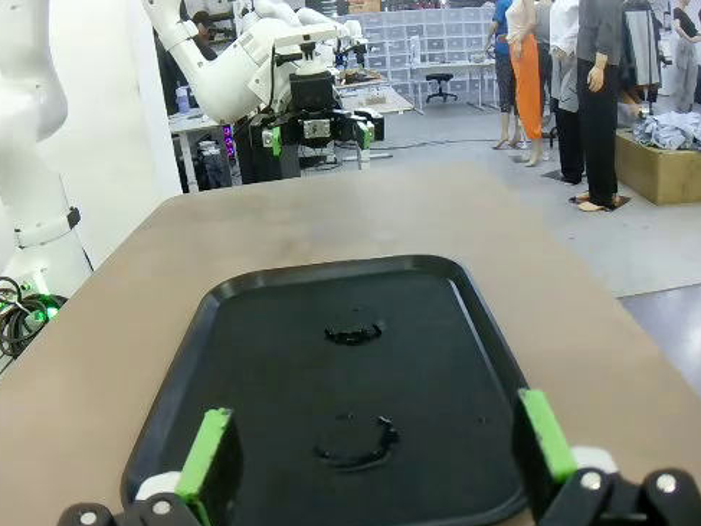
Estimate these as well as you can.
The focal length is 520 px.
closest between the point at <491, 104> and the point at <197, 373>:
the point at <197, 373>
closest between the point at <180, 492> and the tray at <294, 362>:
the point at <180, 492>
closest between the point at <623, 297> and the point at <387, 277>:
the point at <387, 277>
closest between the point at <166, 153> and the point at <222, 237>:
the point at <222, 237>
the tray at <294, 362> to the point at <166, 153> straight line:
1.630 metres
est. distance the point at <197, 373> to the point at <623, 297>:
2.185 metres
